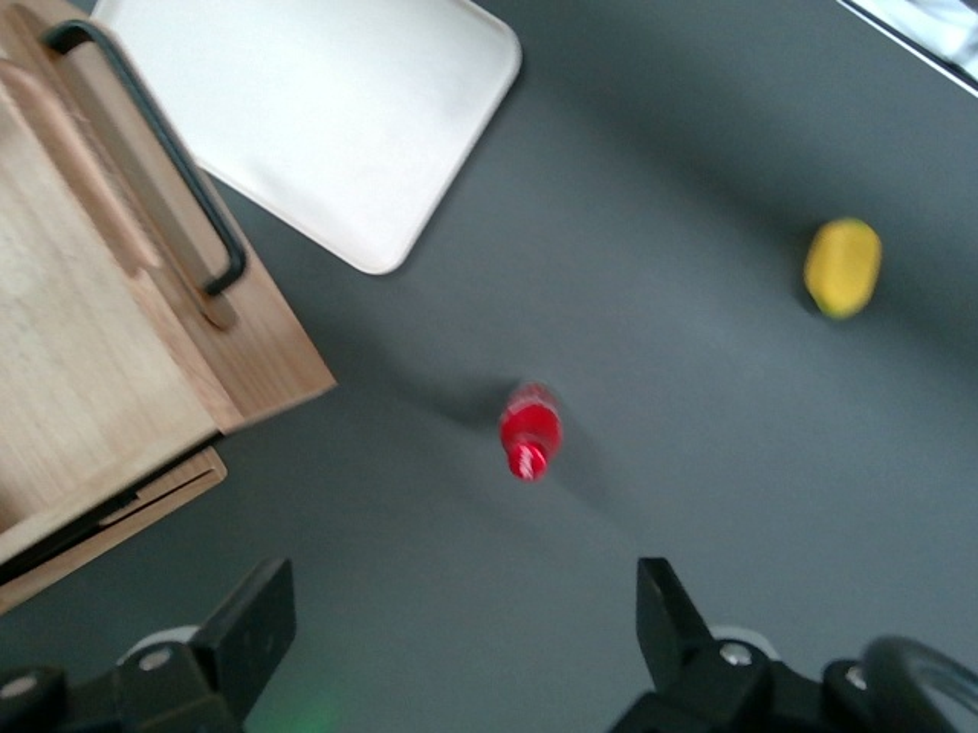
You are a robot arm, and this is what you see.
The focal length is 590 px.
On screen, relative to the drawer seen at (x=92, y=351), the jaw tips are lower.
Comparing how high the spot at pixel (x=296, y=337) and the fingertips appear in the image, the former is higher.
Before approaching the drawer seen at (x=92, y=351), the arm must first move 26.9 cm to the left and 3.2 cm up.
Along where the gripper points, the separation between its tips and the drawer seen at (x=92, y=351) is 25.1 cm.
